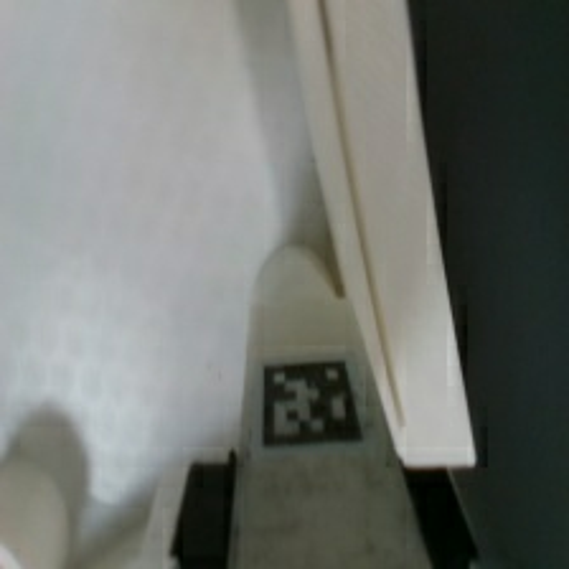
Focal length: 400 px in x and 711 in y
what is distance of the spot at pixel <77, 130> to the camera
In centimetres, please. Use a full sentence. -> The range from the camera to the spot at pixel <77, 130> is 13.1 centimeters.
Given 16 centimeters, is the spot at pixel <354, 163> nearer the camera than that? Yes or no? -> yes
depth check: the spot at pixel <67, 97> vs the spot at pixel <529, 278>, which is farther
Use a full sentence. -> Out of the spot at pixel <67, 97> and the spot at pixel <529, 278>, the one further from the camera is the spot at pixel <529, 278>.
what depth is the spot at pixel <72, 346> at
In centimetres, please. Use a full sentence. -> The spot at pixel <72, 346> lies at roughly 14.3 centimeters from the camera.
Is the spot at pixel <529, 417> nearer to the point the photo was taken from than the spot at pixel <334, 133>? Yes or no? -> no
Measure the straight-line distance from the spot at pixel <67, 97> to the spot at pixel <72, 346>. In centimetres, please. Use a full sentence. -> From the spot at pixel <67, 97> to the spot at pixel <72, 346> it is 4.8 centimeters.
